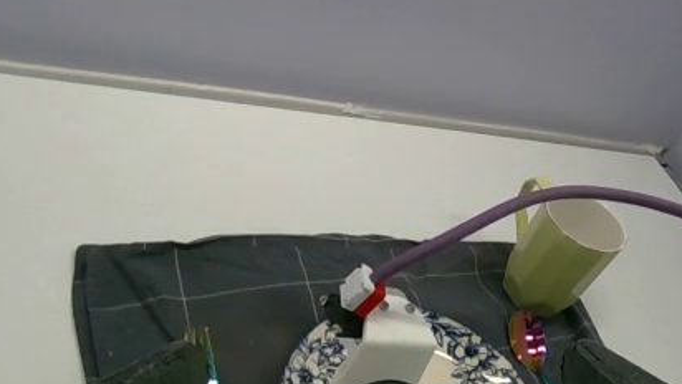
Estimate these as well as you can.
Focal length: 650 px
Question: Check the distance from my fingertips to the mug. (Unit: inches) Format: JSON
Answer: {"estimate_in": 17.0}

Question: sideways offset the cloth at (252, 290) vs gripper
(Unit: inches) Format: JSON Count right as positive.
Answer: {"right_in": -4.6}

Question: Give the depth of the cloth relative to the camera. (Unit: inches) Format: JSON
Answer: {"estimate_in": 20.0}

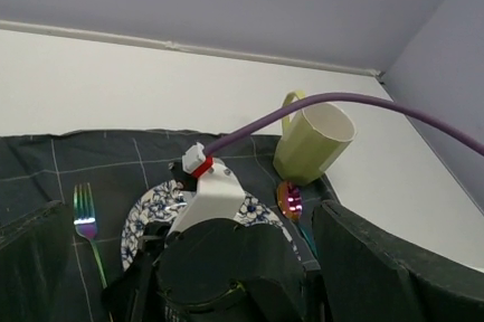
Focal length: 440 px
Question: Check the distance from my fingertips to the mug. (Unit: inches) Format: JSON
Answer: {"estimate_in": 17.1}

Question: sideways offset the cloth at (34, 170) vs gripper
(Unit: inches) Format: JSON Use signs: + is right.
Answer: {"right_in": -7.3}

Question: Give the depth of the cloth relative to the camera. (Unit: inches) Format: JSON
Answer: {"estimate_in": 18.8}

